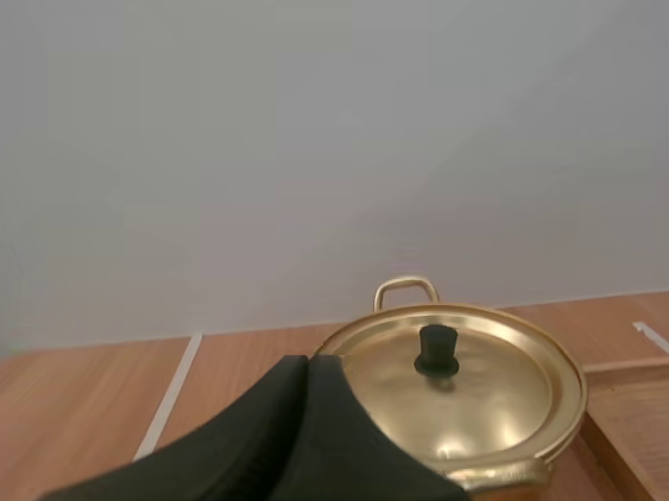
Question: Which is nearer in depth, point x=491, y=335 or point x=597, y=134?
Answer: Point x=491, y=335 is closer to the camera.

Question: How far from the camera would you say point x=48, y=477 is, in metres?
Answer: Roughly 0.328 meters.

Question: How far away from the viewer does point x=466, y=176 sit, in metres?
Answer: I'd say 0.437 meters.

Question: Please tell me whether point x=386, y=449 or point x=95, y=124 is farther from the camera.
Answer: I'd go with point x=95, y=124.

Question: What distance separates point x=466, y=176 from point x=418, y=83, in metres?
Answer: ~0.098 meters

